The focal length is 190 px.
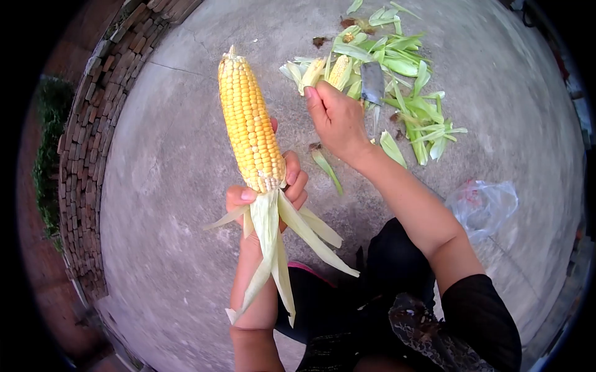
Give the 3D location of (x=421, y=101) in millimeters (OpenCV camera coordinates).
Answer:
(393, -320, 521)

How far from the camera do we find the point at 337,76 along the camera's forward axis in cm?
55.8

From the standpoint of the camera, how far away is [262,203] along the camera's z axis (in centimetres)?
19.6

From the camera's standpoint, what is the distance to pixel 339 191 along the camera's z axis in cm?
64.1

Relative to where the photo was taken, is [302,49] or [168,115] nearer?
[302,49]

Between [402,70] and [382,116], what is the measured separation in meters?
0.249

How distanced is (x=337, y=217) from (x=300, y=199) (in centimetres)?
43.8

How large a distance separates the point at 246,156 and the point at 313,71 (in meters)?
0.555

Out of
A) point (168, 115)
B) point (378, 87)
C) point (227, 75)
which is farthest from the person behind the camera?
point (168, 115)

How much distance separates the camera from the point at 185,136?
0.699 m

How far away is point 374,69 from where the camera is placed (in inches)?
23.12

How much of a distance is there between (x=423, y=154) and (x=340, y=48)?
513 millimetres

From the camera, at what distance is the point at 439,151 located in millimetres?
586

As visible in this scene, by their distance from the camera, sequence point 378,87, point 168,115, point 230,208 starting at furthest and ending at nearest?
point 168,115, point 378,87, point 230,208

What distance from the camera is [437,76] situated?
579 millimetres

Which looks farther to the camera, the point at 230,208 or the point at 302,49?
the point at 302,49

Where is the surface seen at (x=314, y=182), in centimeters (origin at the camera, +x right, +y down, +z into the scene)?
(2.1, -4.0, 64.1)

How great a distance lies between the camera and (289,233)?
2.213 ft

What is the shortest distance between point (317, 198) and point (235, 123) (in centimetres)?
48.8

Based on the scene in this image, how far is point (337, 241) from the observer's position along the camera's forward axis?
0.988 ft

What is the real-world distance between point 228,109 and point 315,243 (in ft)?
0.591

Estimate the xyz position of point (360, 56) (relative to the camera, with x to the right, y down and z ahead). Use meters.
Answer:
(0.199, -0.531, 0.579)

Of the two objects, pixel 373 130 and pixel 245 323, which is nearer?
pixel 245 323
